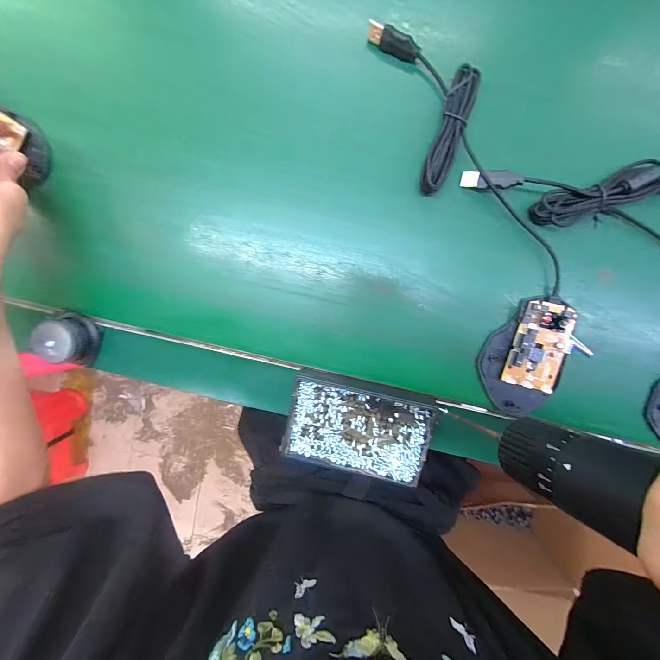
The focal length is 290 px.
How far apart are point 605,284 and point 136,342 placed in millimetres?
462

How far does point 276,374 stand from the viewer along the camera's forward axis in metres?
0.298

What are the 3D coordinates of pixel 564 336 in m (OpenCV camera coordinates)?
(0.213, 0.006, 0.268)

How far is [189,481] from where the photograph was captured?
1163mm

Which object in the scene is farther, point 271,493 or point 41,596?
point 271,493

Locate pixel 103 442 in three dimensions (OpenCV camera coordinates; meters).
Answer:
(-0.903, 0.448, 1.172)

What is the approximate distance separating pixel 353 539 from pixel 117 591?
0.706 feet

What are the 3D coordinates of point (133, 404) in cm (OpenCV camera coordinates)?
(-76.0, 28.8, 113.8)

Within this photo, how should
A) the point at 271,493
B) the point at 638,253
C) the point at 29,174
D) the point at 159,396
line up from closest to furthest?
the point at 638,253 < the point at 29,174 < the point at 271,493 < the point at 159,396

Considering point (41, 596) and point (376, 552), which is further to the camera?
point (376, 552)

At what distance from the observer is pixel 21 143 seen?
284 millimetres

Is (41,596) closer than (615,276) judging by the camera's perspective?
Yes

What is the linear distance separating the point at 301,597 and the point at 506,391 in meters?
0.259

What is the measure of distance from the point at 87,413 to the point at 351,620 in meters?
1.351

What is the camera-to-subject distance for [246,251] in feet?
0.955

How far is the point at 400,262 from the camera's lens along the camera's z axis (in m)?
0.281

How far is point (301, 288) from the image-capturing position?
0.293 metres

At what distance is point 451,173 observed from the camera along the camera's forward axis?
0.262 metres

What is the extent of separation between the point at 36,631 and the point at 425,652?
0.868 ft

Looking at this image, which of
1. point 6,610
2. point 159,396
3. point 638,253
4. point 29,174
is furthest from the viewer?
point 159,396

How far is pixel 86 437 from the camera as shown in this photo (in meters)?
1.166

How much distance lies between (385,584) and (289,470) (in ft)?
0.533

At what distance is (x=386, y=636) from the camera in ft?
0.745
